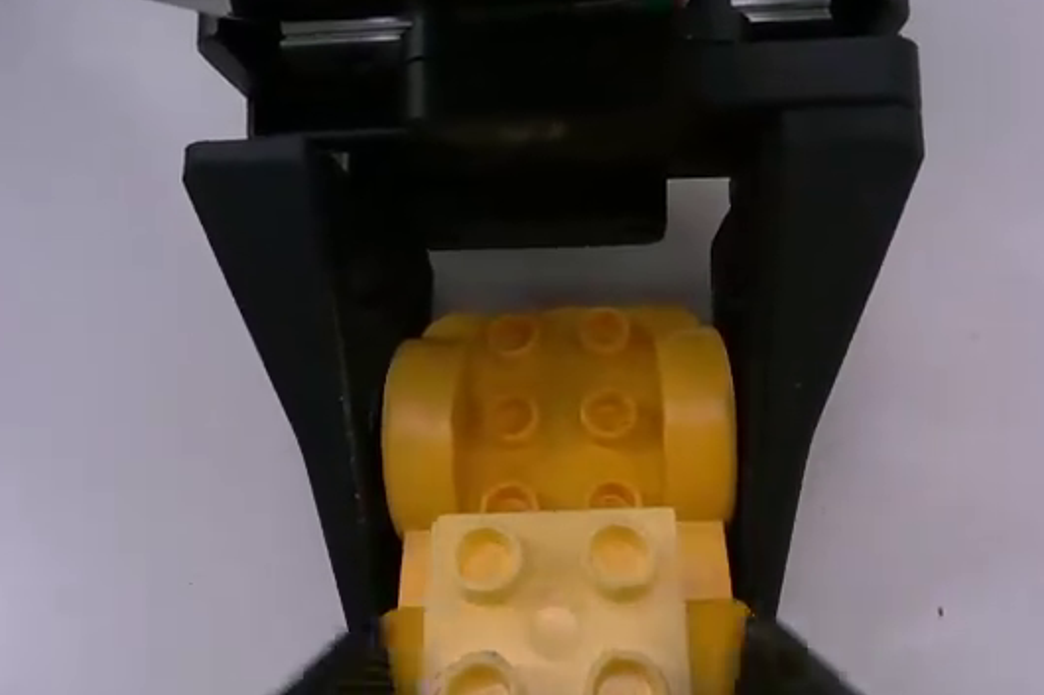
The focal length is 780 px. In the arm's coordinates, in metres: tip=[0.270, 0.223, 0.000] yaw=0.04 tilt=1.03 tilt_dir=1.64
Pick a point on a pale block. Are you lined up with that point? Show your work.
Pale block: at (556, 631)
Spot straight below the gripper: (563, 656)
Gap right in the image ≈ -0.001 m
Gap up in the image ≈ 0.001 m
Image right, in the arm's axes = (cos(yaw), sin(yaw)) = (cos(0.04), sin(0.04)) = (0.999, 0.040)
Image up, in the arm's axes = (-sin(yaw), cos(yaw)) = (-0.040, 0.999)
Move = gap right × image right + gap up × image up = -0.001 × (0.999, 0.040) + 0.001 × (-0.040, 0.999) = (-0.001, 0.001) m
Goal = tip + move = (0.270, 0.223) + (-0.001, 0.001) = (0.269, 0.224) m
Length of the move = √((-0.001)² + 0.001²) = 0.001 m
Lined up (within 0.02 m)? 0.001 < 0.02, so yes
